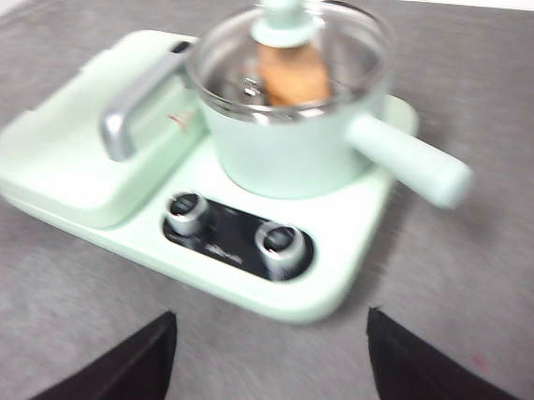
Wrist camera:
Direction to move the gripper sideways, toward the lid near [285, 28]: right.
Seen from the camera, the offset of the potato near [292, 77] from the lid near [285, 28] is 6 mm to the right, 26 mm down and 23 mm forward.
